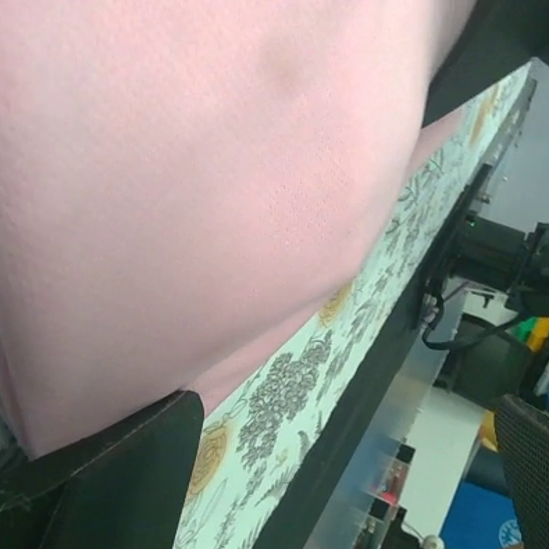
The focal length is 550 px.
Q1. Compute the lateral displacement of the pink cloth at 153,181 from the center of the fingertips. Use a full sentence.
A1. Seen from the wrist camera, the pink cloth at 153,181 is offset from the fingertips by 1.1 inches to the left.

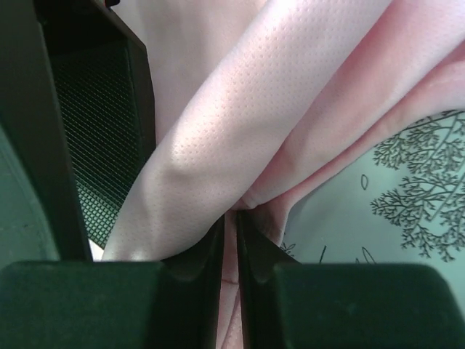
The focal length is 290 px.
Q2. Compute the lateral displacement of the pink cloth at 277,91 from the center of the fingertips. Use a full sentence.
A2. Seen from the wrist camera, the pink cloth at 277,91 is offset from the fingertips by 0.6 inches to the right.

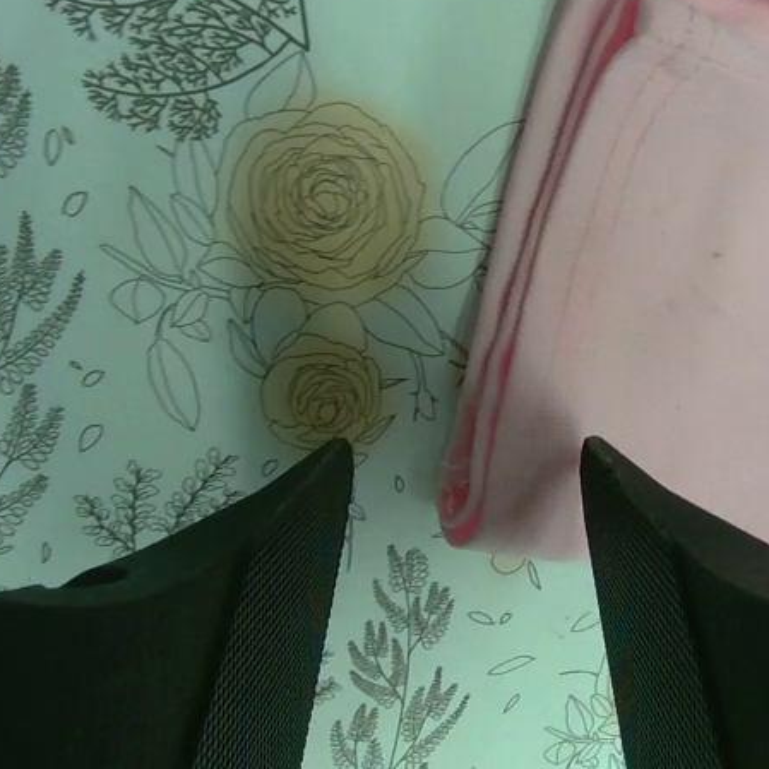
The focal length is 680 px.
Q3. Compute the lateral displacement of the pink cloth at 752,285 from the center of the fingertips. Use a full sentence.
A3. Seen from the wrist camera, the pink cloth at 752,285 is offset from the fingertips by 2.8 inches to the right.

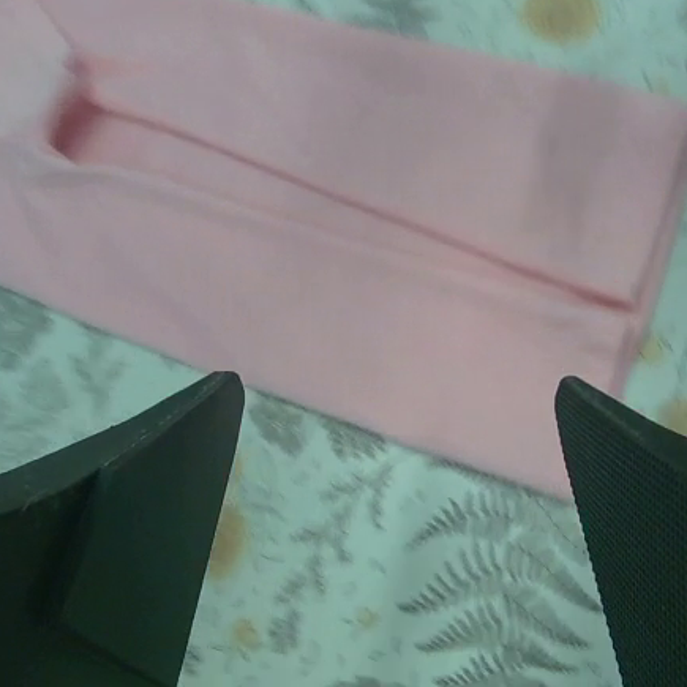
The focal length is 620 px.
Q4. Compute the lateral displacement of the floral cloth at 375,564 from the center of the fingertips. Use a full sentence.
A4. Seen from the wrist camera, the floral cloth at 375,564 is offset from the fingertips by 0.4 inches to the left.

